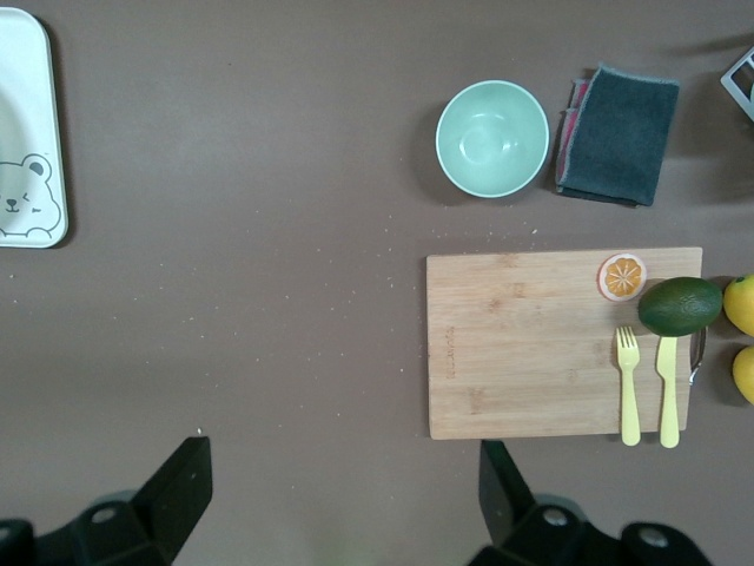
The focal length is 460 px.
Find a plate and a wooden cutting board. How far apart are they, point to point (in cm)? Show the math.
Plate: at (32, 191), depth ≈ 54.9 cm
Wooden cutting board: at (522, 324), depth ≈ 55.9 cm
Gap across the image ≈ 61.9 cm
Depth gap = 55.9 - 54.9 = 1.0 cm
Total distance = √(gap across the image² + depth gap²) = √(61.9² + 1.0²) = 61.9 cm
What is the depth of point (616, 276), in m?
0.54
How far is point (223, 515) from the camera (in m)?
0.63
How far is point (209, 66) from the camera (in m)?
0.52
